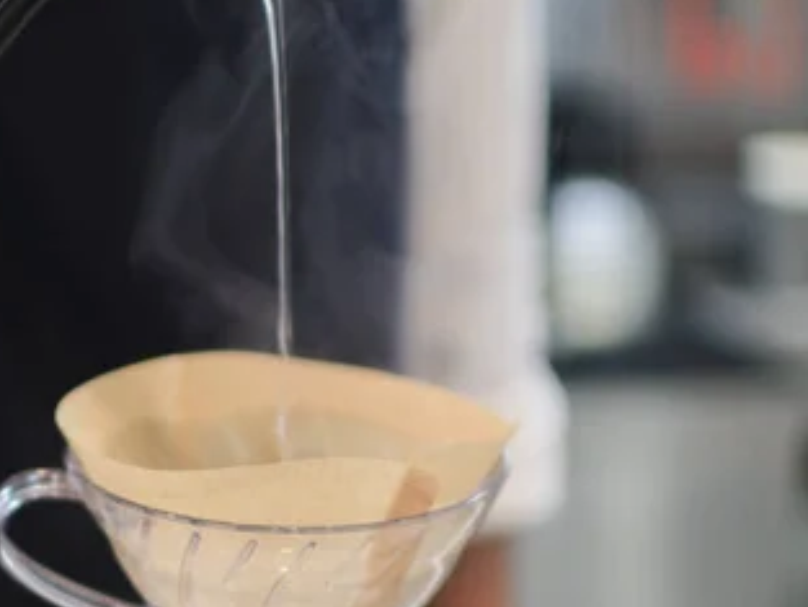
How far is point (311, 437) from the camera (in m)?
0.570
